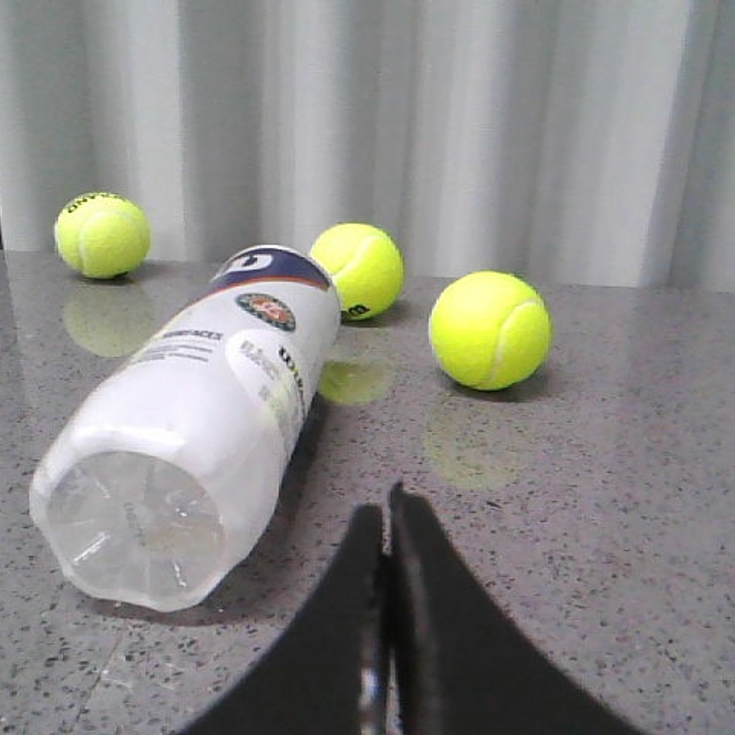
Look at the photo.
How far must you still advance to be level with the tennis can located at (192, 444)? In cm, please. 10.2
Does the extended centerline of the gripper come within 4.3cm of the tennis can located at (192, 444)? no
